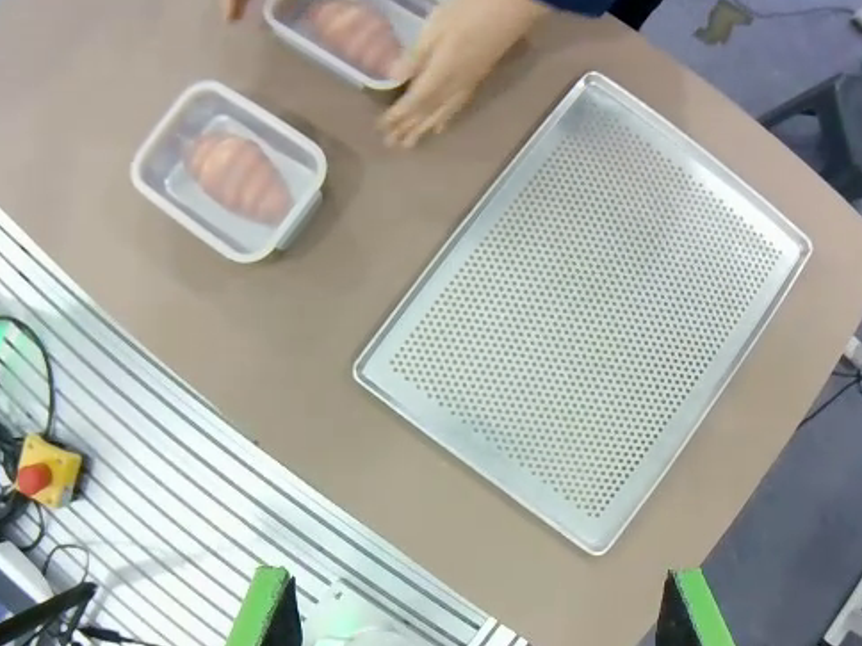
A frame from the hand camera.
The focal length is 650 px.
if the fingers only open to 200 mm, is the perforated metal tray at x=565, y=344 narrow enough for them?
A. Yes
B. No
B
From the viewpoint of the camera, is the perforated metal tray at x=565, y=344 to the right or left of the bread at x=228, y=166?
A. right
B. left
A
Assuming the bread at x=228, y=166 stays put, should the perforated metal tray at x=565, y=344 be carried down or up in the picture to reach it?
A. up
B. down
A
